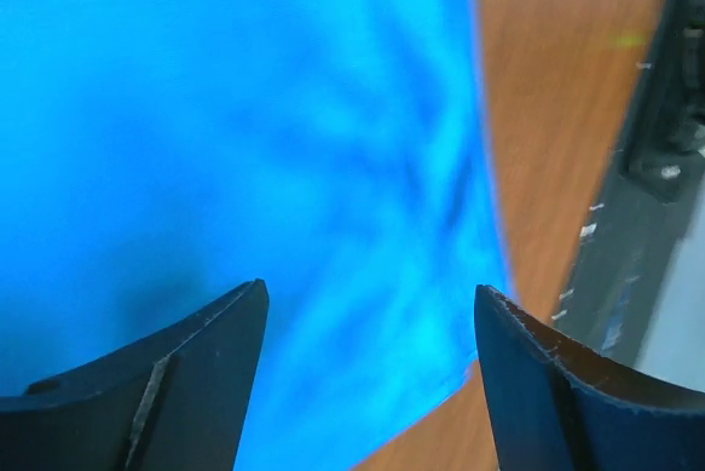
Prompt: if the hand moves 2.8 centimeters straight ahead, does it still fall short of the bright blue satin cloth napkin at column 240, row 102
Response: Yes

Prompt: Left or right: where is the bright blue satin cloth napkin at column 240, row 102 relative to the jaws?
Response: Left

